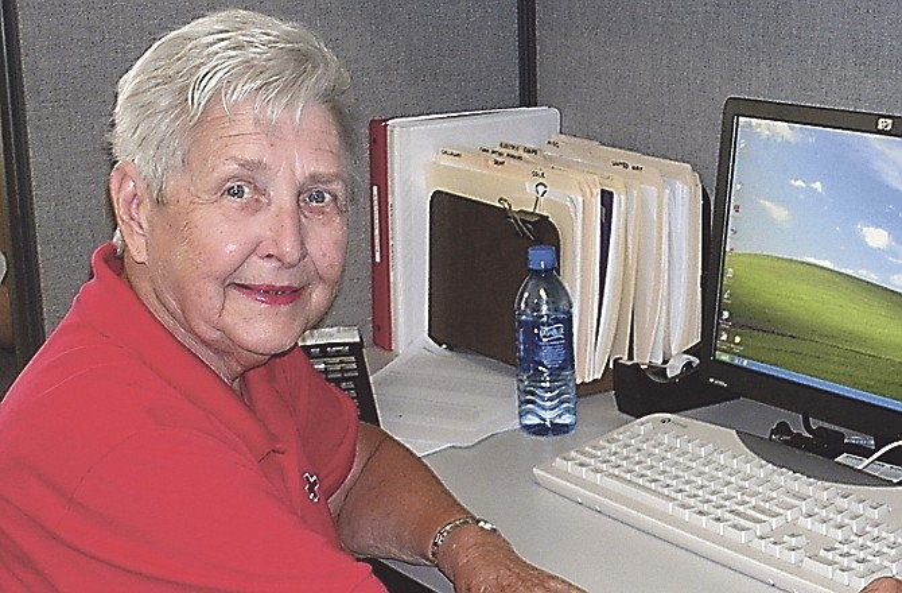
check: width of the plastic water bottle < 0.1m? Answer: Yes
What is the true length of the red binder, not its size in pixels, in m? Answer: Somewhere around 0.3m.
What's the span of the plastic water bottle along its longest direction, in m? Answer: I'd say 0.2m.
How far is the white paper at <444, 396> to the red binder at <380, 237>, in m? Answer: I'd say 0.3m.
